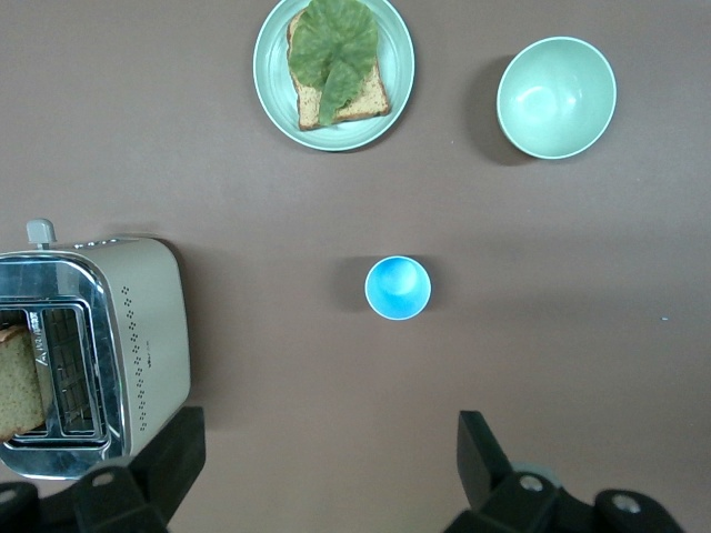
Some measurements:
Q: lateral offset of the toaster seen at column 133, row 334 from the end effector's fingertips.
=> Probably 23.5 centimeters to the left.
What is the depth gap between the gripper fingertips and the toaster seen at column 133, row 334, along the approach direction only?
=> The toaster seen at column 133, row 334 is 30.0 centimeters ahead.
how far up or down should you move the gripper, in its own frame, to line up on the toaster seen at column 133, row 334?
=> Move the gripper 3.3 centimeters down.
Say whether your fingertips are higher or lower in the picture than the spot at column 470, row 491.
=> The fingertips are higher in the picture.
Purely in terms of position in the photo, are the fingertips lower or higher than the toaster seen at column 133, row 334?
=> In the photo, the fingertips appear lower than the toaster seen at column 133, row 334.
